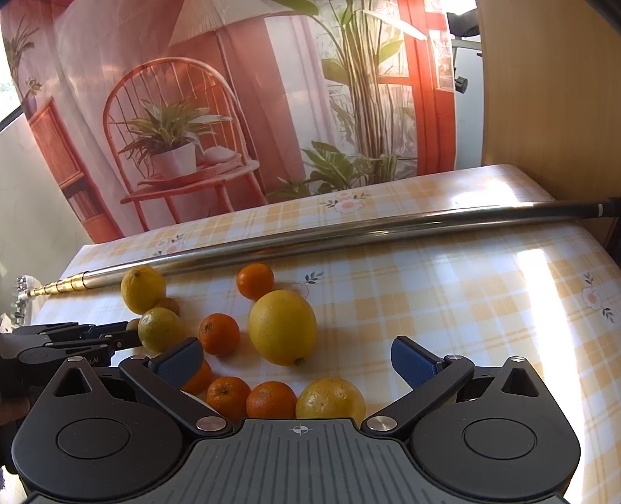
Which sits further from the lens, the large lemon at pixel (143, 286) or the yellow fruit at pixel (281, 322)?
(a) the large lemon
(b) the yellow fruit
(a) the large lemon
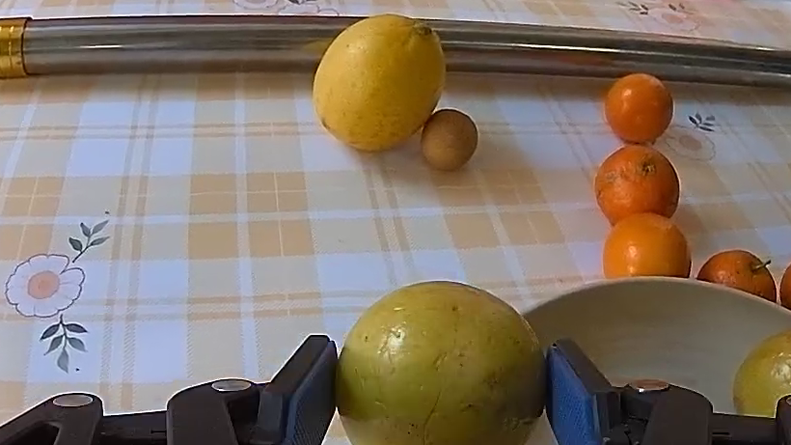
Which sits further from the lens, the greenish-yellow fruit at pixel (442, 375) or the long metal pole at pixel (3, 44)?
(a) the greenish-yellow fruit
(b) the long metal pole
(b) the long metal pole
